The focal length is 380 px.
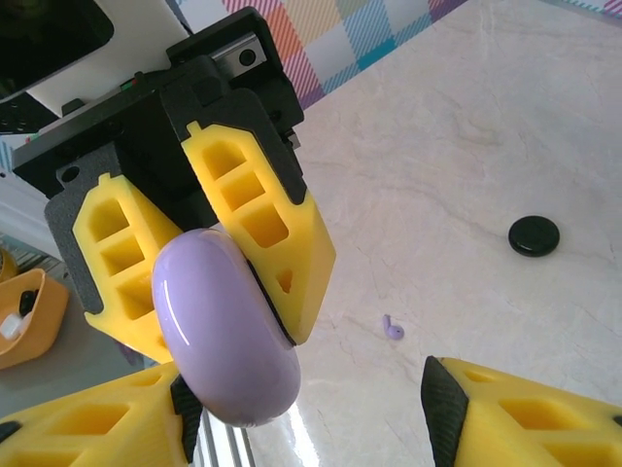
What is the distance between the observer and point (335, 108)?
70.4 cm

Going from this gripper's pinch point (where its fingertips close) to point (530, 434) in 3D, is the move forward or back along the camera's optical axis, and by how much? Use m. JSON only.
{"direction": "back", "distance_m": 0.036}

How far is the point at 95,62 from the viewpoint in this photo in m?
0.12

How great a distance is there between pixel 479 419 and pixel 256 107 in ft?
0.30

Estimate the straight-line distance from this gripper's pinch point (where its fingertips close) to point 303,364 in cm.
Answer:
39.2

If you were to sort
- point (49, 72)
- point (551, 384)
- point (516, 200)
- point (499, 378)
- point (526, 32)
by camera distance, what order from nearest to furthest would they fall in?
point (499, 378), point (49, 72), point (551, 384), point (516, 200), point (526, 32)

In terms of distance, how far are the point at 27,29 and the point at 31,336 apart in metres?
0.71

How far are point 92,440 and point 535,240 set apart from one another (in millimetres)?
450

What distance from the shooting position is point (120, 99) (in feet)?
0.39

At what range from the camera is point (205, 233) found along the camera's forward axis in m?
0.09

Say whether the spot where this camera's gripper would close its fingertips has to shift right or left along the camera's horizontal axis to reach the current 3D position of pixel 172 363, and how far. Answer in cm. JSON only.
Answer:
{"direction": "left", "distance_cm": 3.1}

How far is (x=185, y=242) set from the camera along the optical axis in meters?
0.09

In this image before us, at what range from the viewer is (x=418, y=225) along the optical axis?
1.642ft

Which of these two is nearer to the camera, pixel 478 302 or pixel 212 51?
pixel 212 51

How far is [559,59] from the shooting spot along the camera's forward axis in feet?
1.80

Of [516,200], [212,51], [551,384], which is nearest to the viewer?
[212,51]

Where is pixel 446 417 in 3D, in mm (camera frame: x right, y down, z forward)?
(29, 38, 78)

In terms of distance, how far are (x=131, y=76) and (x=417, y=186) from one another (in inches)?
18.08

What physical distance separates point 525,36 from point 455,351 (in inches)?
20.38

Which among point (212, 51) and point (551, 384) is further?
point (551, 384)

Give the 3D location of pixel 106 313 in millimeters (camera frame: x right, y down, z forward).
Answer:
(-53, 21, 100)

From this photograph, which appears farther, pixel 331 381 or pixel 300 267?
pixel 331 381

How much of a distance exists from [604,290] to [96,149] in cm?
44.8

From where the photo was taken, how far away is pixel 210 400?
3.07 inches

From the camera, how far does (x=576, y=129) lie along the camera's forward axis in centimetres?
47.7

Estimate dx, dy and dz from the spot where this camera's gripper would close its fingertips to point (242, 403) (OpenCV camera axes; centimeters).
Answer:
(-1.5, 0.0, -1.5)

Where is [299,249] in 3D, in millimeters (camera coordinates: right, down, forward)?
(-2, 4, 99)
